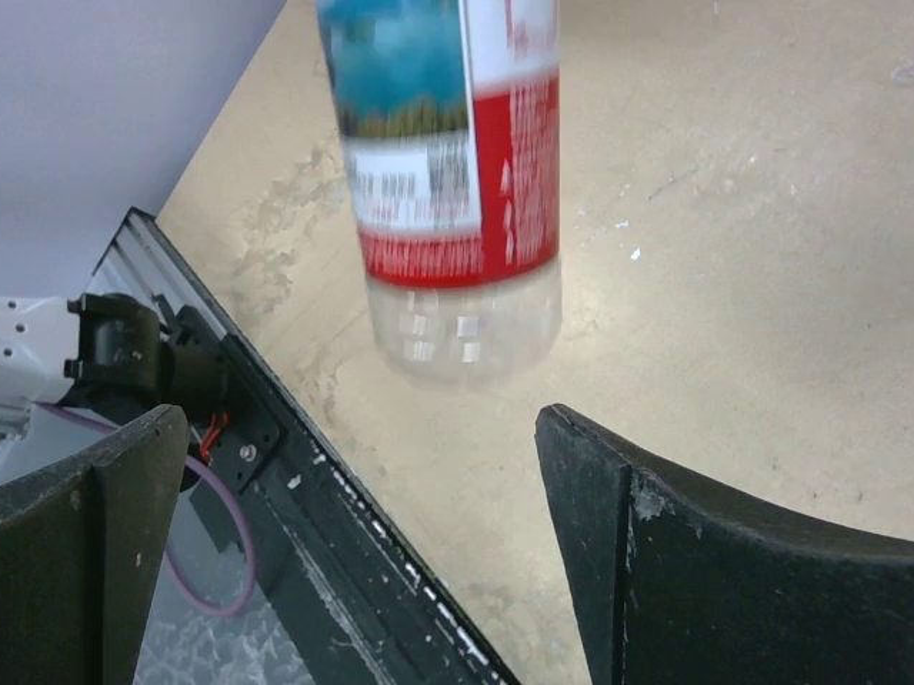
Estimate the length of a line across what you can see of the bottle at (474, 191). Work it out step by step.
Real span ≈ 5.6 cm
Edge pixels: (350, 192), (555, 191)
Span in the image = √((555 - 350)² + (192 - 191)²) = 205 px
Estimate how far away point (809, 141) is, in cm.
31.9
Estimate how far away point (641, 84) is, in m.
0.383
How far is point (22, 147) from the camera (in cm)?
61.7
